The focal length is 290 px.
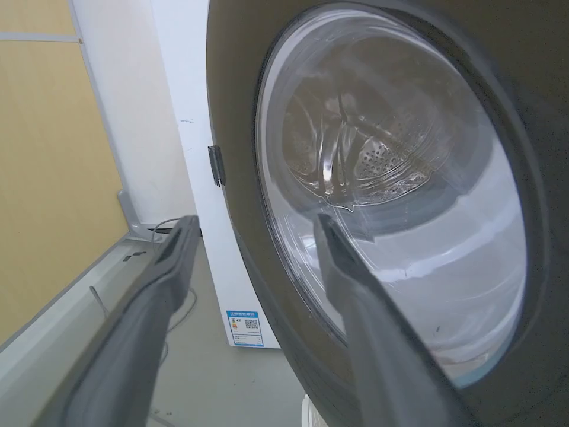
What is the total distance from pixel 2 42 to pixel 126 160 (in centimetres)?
48.7

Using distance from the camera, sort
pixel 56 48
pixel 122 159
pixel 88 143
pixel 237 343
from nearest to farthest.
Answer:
1. pixel 237 343
2. pixel 56 48
3. pixel 88 143
4. pixel 122 159

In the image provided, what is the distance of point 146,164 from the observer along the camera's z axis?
1.045 meters

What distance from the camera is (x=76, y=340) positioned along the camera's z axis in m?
0.757

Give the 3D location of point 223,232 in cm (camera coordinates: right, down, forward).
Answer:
(-11.0, 3.5, 51.5)

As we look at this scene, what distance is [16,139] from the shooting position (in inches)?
26.75

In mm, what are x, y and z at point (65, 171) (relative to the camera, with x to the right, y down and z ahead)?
(-671, -129, 824)

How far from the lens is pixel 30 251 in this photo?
0.728m

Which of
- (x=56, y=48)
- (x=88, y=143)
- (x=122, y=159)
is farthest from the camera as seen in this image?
(x=122, y=159)

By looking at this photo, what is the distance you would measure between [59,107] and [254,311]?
825mm

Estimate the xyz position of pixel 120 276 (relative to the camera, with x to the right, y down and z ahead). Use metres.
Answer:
(-0.592, 0.227, 1.001)

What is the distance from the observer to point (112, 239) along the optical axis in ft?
3.358

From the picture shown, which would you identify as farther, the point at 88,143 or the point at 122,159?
the point at 122,159

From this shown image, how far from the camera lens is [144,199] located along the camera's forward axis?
44.01 inches

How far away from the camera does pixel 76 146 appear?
0.858 meters

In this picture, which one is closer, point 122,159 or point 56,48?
point 56,48

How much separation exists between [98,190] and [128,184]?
0.150 meters

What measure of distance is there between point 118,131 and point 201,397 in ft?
2.939

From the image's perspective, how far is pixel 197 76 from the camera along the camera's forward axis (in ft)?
1.304

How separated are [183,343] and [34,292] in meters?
0.449

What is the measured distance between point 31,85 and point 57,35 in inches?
7.56

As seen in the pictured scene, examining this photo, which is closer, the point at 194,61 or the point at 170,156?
the point at 194,61

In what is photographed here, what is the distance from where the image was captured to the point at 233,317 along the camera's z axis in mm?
620
